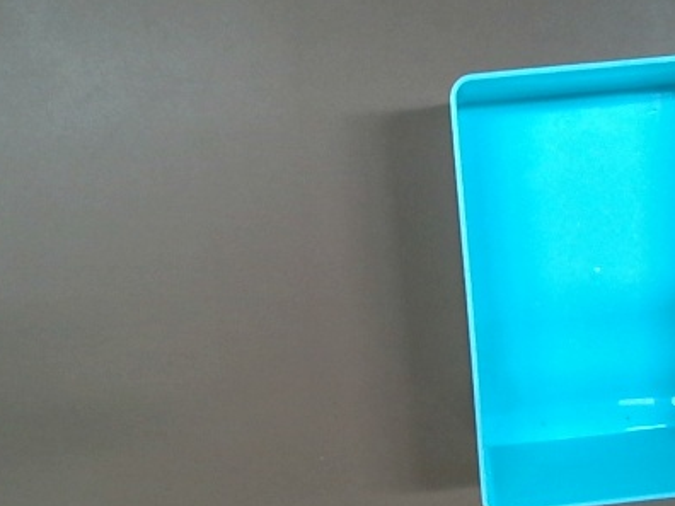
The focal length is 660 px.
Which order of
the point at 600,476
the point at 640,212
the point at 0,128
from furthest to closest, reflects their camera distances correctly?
the point at 0,128 → the point at 640,212 → the point at 600,476

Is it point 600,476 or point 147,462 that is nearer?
point 600,476

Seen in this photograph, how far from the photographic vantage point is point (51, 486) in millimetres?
609

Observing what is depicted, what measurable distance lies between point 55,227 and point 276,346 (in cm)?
20.6

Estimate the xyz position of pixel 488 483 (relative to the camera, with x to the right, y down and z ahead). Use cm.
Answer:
(11.8, 18.0, 49.6)

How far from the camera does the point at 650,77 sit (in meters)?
0.47

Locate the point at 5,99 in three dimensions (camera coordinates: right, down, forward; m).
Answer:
(-0.260, -0.120, 0.563)

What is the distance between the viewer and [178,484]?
23.60 inches

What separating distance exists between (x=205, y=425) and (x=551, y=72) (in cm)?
40.7

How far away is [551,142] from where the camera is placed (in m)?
0.53

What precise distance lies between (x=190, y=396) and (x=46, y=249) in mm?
169

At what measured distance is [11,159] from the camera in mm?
570

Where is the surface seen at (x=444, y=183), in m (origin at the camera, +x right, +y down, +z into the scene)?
(0.089, -0.057, 0.543)

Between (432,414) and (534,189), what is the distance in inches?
8.44

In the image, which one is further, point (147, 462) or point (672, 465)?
point (147, 462)

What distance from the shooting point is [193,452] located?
594mm

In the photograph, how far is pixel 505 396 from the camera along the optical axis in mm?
563

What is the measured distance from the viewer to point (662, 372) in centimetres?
54.9

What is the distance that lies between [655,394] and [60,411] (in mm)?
525

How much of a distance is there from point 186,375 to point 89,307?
0.324ft

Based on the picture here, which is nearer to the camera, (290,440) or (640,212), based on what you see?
(640,212)

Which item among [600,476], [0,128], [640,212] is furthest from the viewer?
[0,128]

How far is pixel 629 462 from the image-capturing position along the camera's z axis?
0.51m
